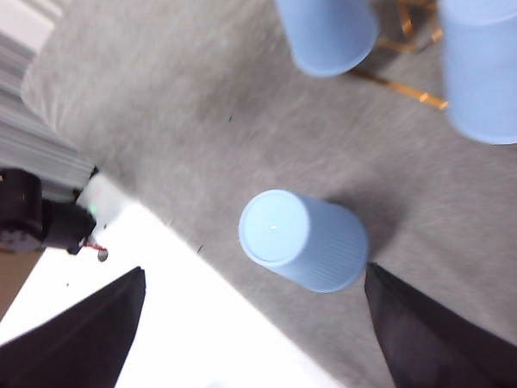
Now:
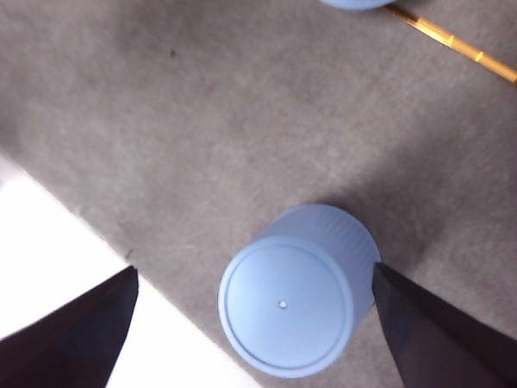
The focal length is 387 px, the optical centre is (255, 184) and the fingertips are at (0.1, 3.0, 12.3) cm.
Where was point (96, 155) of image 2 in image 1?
[182, 187]
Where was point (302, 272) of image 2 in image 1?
[283, 207]
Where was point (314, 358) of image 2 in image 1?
[289, 253]
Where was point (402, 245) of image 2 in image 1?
[381, 225]
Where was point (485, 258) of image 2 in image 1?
[438, 229]
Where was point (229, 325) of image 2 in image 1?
[245, 243]
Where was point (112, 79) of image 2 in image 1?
[193, 138]
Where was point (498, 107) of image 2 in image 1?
[437, 127]
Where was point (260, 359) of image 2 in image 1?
[261, 259]
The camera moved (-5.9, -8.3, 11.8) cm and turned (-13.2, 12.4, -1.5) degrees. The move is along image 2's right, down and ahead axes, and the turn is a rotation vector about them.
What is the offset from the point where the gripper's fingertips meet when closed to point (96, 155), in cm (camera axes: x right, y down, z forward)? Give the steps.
Same point in image 1: (182, 187)
Lens distortion: small
With the camera's turn undone = (182, 187) rotated by (13.2, -12.4, 1.5) degrees = (88, 90)
Shift in y = 90 - 155 = -65 px
Pixels from centre = 90 - 184 = -94 px
Depth = (focal length * move down - pixels from centre * move ahead) / shift = (387 * (-8.3) - (-94) * 11.8) / (-65) = (-3212.1 - (-1109.2)) / (-65) = -2102.9 / (-65) = 32.4 cm
Right of the camera = (x - centre x) * depth / focal length = (96 - 255) * 32.4 / 387 = -13.3 cm
Down from the camera = (y - centre y) * depth / focal length = (155 - 184) * 32.4 / 387 = -2.4 cm
From the fingertips = (right, down, depth) - fingertips = (-13.3, -2.4, 32.4) - (0.1, 3.0, 12.3) = (-13.4, -5.4, 20.1) cm
If I closed now, would that point be between the fingertips? no
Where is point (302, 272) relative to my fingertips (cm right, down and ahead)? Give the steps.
Same point in image 1: (283, 207)
Lens distortion: small
With the camera's turn undone = (283, 207) rotated by (13.2, -12.4, 1.5) degrees = (199, 116)
Shift in y = 116 - 272 = -156 px
Pixels from centre = 116 - 184 = -68 px
Depth = (focal length * move down - pixels from centre * move ahead) / shift = (387 * (-8.3) - (-68) * 11.8) / (-156) = (-3212.1 - (-802.4)) / (-156) = -2409.7 / (-156) = 15.4 cm
Right of the camera = (x - centre x) * depth / focal length = (302 - 255) * 15.4 / 387 = 1.9 cm
Down from the camera = (y - centre y) * depth / focal length = (272 - 184) * 15.4 / 387 = 3.5 cm
From the fingertips = (right, down, depth) - fingertips = (1.9, 3.5, 15.4) - (0.1, 3.0, 12.3) = (1.8, 0.5, 3.1) cm
If I closed now, would that point be between the fingertips? no
